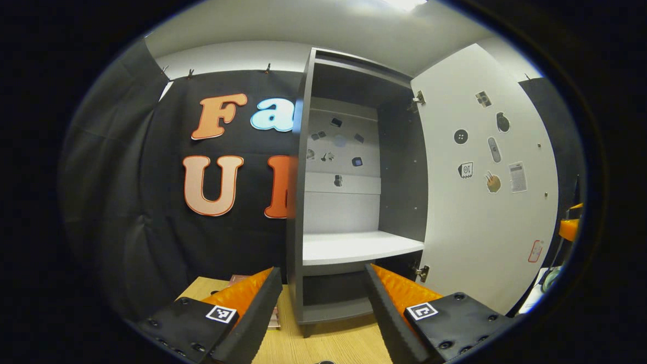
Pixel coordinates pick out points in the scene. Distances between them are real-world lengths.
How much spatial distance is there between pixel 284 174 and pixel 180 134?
0.618 metres

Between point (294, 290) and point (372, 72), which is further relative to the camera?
point (372, 72)

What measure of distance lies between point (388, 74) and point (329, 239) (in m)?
0.632

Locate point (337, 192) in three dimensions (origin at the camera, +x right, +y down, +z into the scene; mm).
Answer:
(51, 43, 631)

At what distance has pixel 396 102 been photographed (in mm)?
580

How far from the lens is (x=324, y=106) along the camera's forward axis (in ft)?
2.209

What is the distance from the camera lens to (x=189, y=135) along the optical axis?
65.9 cm

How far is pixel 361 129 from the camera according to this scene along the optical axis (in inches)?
27.55

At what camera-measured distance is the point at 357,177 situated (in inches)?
25.68

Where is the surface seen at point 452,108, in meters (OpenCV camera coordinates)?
(0.330, -0.218, 0.323)

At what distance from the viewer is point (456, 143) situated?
0.325 m

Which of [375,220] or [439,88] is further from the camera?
[375,220]

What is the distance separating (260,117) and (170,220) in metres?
0.732

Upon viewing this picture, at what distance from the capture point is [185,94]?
26.20 inches

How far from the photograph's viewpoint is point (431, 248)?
36.1 centimetres

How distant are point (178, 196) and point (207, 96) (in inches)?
24.46

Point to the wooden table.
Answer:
(347, 347)

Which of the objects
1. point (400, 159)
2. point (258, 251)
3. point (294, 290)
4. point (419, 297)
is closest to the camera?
point (419, 297)
